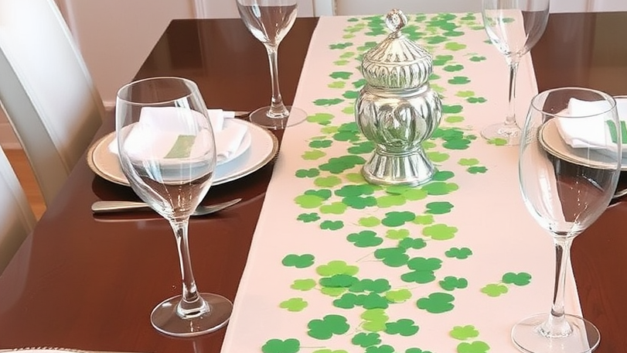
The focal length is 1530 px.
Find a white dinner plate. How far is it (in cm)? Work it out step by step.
Position in the image: (223, 170)
Edge pixels: (90, 163), (276, 154)
Size in the image = sqrt((276 - 90)^2 + (163 - 154)^2) = 186 px
Physical size ≈ 24.2 cm
Distance from the camera = focal length * physical size / size in the image = 1530 * 24.2 / 186 = 199.1 cm
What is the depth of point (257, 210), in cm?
189.7
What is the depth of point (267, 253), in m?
1.798
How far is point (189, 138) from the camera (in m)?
1.583
